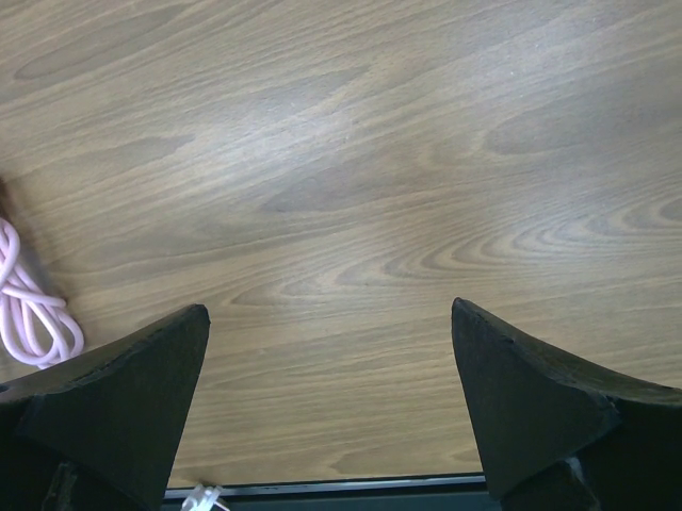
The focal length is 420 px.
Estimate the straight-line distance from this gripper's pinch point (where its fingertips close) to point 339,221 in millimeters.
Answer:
159

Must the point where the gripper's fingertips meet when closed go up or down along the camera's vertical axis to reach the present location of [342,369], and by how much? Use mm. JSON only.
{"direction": "down", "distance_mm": 70}

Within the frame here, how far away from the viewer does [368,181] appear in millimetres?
288

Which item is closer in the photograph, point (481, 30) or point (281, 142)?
point (481, 30)

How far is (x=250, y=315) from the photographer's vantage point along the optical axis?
13.38 inches

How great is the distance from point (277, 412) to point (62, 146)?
279mm

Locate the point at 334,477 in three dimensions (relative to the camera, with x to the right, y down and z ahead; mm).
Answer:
(-8, 196, 374)

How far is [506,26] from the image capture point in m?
0.244

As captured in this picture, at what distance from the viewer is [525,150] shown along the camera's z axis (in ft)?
0.861

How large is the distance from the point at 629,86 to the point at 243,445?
0.400 m

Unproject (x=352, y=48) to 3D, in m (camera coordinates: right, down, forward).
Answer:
(0.006, -0.133, 0.265)

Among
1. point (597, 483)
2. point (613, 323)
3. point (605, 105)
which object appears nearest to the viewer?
point (597, 483)

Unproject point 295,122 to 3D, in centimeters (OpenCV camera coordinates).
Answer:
(-3.2, -9.2, 28.6)

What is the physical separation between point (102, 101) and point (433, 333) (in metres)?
0.300

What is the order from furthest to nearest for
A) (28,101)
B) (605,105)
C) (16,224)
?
(16,224) > (28,101) > (605,105)

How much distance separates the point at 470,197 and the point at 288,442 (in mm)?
261

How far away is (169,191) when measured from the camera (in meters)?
0.321

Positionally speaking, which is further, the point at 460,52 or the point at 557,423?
the point at 460,52

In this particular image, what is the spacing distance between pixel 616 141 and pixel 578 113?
0.094 feet

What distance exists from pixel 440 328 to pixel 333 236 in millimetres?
104

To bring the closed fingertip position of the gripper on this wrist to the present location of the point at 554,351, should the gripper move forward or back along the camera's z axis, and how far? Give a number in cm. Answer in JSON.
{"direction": "back", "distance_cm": 5.3}

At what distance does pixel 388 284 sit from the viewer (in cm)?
30.8

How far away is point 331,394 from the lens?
347 mm

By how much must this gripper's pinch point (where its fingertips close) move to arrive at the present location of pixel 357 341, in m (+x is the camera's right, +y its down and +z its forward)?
(0.016, 0.045, 0.178)

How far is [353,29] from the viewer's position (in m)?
0.261

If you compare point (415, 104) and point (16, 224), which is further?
point (16, 224)

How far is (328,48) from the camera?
267 mm
